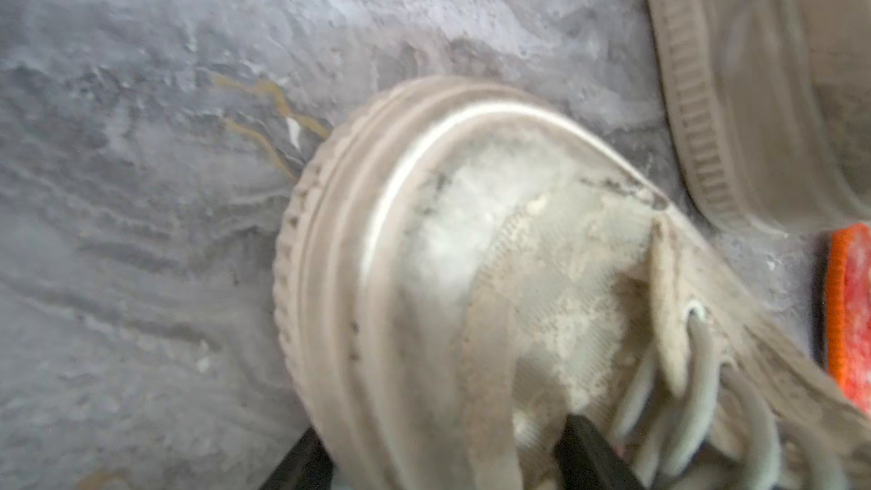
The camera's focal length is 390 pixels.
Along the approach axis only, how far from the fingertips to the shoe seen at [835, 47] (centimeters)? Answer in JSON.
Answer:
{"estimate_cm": 5.5}
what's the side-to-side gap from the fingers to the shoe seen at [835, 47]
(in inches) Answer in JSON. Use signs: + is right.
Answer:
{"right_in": 4.3}
